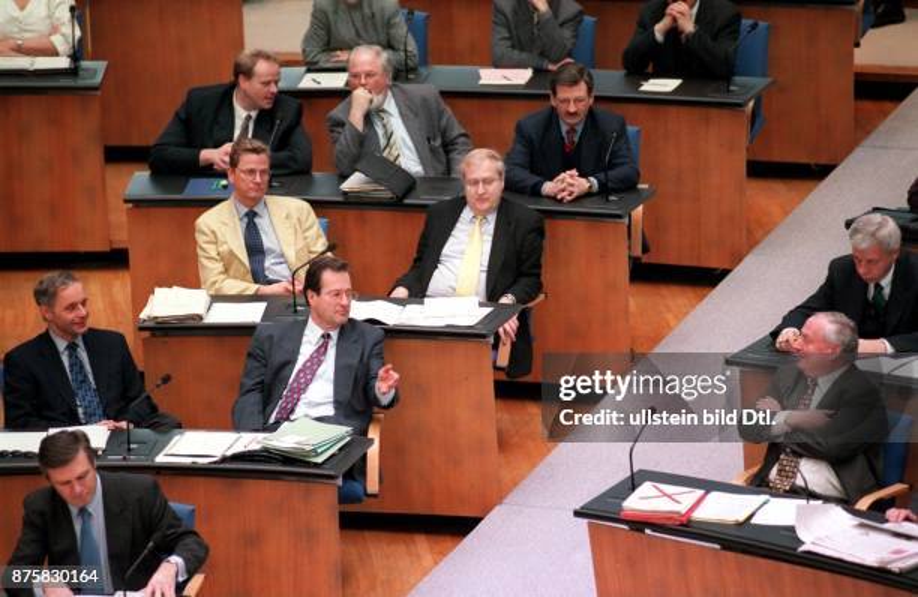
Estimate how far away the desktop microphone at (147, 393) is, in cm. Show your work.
Opposite edges: (170, 373), (123, 456)
Actual size parallel to the image plane: about 31.4 cm
Size in pixels = sqrt((170 - 123)^2 + (456 - 373)^2) = 95 px
Focal length: about 3760 px
Depth = focal length * actual size / size in pixels = 3760 * 31.4 / 95 = 1242.8 cm
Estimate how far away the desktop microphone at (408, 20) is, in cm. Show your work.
Opposite edges: (409, 10), (413, 76)
Actual size parallel to the image plane: about 31.6 cm
Size in pixels = sqrt((413 - 409)^2 + (76 - 10)^2) = 66 px
Depth = focal length * actual size / size in pixels = 3760 * 31.6 / 66 = 1800.2 cm
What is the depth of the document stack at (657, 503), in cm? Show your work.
Opposite edges: (626, 498), (696, 508)
Actual size parallel to the image plane: about 19.9 cm
Size in pixels = sqrt((696 - 626)^2 + (508 - 498)^2) = 71 px
Depth = focal length * actual size / size in pixels = 3760 * 19.9 / 71 = 1053.9 cm
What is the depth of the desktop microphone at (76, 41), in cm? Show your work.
Opposite edges: (75, 4), (76, 75)
Actual size parallel to the image plane: about 32.1 cm
Size in pixels = sqrt((76 - 75)^2 + (75 - 4)^2) = 71 px
Depth = focal length * actual size / size in pixels = 3760 * 32.1 / 71 = 1699.9 cm
